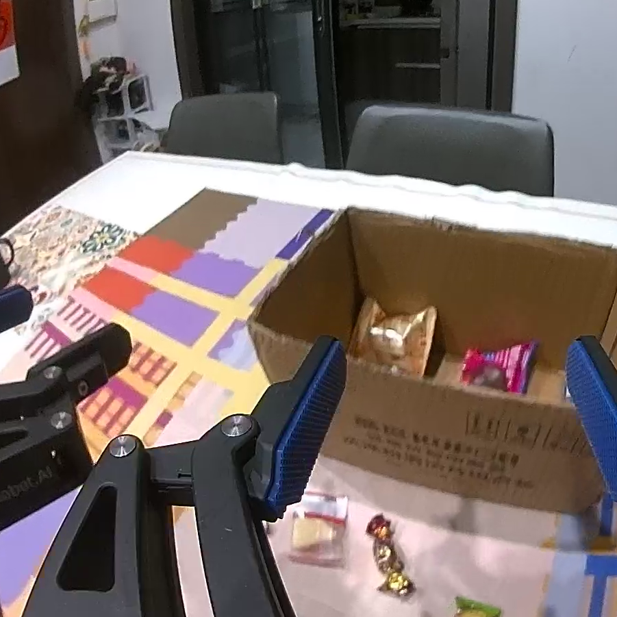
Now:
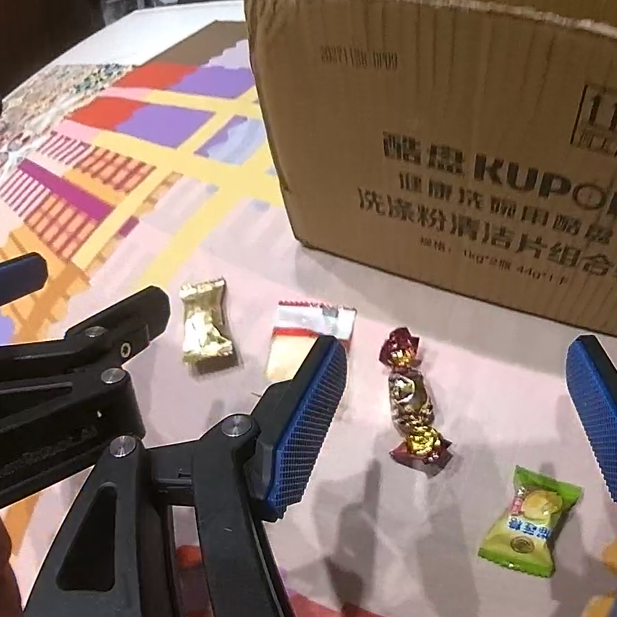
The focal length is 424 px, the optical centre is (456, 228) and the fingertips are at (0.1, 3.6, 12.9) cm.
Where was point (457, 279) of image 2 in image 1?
[414, 480]
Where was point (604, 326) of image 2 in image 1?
[520, 504]
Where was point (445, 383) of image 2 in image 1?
[410, 546]
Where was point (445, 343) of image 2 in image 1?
[409, 520]
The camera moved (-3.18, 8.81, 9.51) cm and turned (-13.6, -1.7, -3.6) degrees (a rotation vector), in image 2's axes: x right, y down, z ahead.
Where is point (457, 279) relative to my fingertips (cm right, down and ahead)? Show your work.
In image 1: (414, 480)
Lens distortion: too large to triangulate
Estimated depth ≈ 21.3 cm
Right of the camera = (x - centre x) * depth / focal length = (457 - 456) * 21.3 / 424 = 0.1 cm
Down from the camera = (y - centre y) * depth / focal length = (279 - 228) * 21.3 / 424 = 2.6 cm
From the fingertips = (right, down, depth) - fingertips = (0.1, 2.6, 21.3) - (0.1, 3.6, 12.9) = (0.0, -1.0, 8.4) cm
Is that point where the fingertips would close? no
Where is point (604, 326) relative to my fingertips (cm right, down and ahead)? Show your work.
In image 1: (520, 504)
Lens distortion: significant, but it mostly cancels in the depth
With the camera's turn undone = (520, 504) rotated by (13.6, 1.7, 3.6) degrees = (512, 382)
Shift in x = 512 - 604 = -92 px
Pixels from centre = 512 - 456 = 56 px
Depth = (focal length * move right - pixels from centre * move ahead) / shift = (424 * (-3.18) - 56 * 9.51) / (-92) = (-1348.32 - 532.56) / (-92) = -1880.88 / (-92) = 20.4 cm
Right of the camera ≈ 7.6 cm
Down from the camera ≈ 5.1 cm
From the fingertips = (right, down, depth) - fingertips = (7.6, 5.1, 20.4) - (0.1, 3.6, 12.9) = (7.5, 1.5, 7.5) cm
Is that point where the fingertips would close? no
